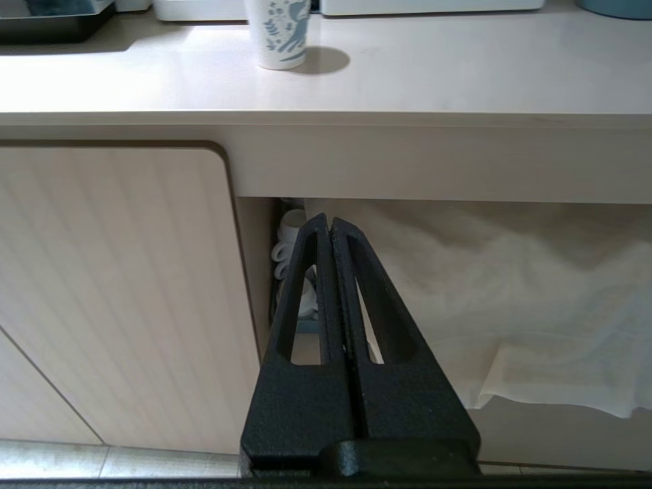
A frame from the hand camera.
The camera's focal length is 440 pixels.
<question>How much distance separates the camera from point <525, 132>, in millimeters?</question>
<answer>About 416 mm.</answer>
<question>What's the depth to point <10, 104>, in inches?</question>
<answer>Roughly 16.2 in from the viewpoint.</answer>
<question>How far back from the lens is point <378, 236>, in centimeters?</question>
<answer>About 73.2 cm from the camera.</answer>
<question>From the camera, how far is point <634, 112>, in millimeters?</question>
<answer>That's 403 mm.</answer>
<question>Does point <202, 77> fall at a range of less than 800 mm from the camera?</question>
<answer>yes</answer>
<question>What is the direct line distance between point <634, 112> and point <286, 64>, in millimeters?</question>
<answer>Best guess: 319 mm.</answer>
